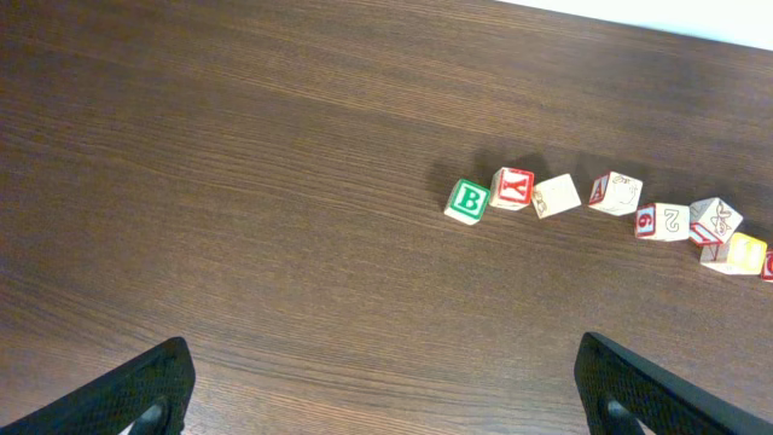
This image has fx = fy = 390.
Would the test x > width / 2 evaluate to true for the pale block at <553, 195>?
yes
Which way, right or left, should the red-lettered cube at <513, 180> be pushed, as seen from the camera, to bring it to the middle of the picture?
left
